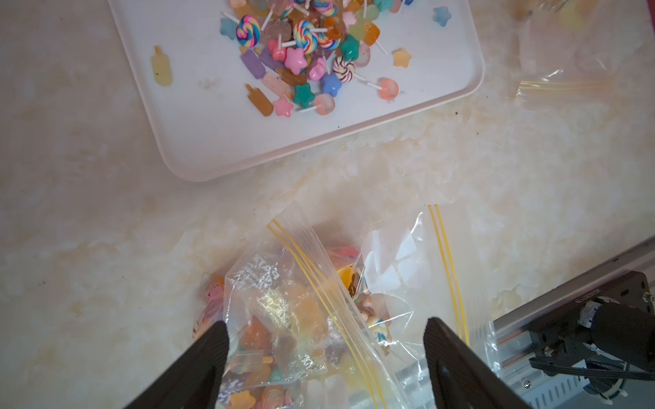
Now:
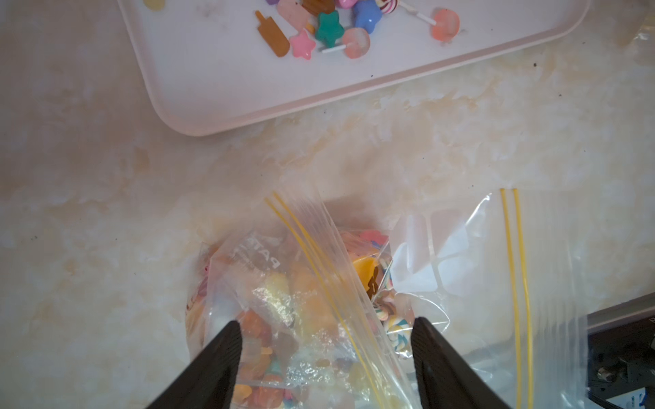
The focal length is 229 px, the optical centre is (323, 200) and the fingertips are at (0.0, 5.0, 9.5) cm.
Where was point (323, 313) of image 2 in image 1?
[316, 310]
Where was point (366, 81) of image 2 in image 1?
[335, 131]
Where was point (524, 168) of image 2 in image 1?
[461, 188]
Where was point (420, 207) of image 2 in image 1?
[385, 225]
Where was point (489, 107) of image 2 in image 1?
[428, 144]
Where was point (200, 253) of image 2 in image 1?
[202, 282]
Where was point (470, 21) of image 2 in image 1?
[406, 85]
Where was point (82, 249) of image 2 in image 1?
[88, 289]
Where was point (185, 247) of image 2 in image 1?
[187, 278]
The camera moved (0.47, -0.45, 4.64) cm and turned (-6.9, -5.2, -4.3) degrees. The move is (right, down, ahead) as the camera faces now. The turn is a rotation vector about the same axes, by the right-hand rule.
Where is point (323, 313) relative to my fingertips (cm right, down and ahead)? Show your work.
In image 1: (316, 310)
Lens distortion: small
With the camera's turn undone = (316, 310) rotated by (6.9, 5.2, 4.3) degrees = (330, 278)
Shift in y = 278 − 313 = -35 px
Pixels from centre = 278 − 200 = 78 px
Depth = (focal length × move down − pixels from centre × move ahead) ÷ shift = (229 × (-0.45) − 78 × 4.64) ÷ (-35) = (-103.05 − 361.92) ÷ (-35) = -464.97 ÷ (-35) = 13.3 cm
Right of the camera ≈ 0.0 cm
Down from the camera ≈ 6.1 cm
Offset = (right, down, depth) − fingertips = (0.0, 6.1, 13.3) − (0.0, 5.0, 9.5) = (0.0, 1.1, 3.8) cm
Between the fingers? no
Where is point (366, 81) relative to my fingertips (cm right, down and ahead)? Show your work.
In image 1: (335, 131)
Lens distortion: small, but non-square pixels can throw off triangulation
Estimated depth ≈ 20.4 cm
Right of the camera ≈ 3.9 cm
Down from the camera ≈ -10.0 cm
Offset = (right, down, depth) − fingertips = (3.9, -10.0, 20.4) − (0.0, 5.0, 9.5) = (3.9, -15.0, 10.9) cm
Between the fingers? no
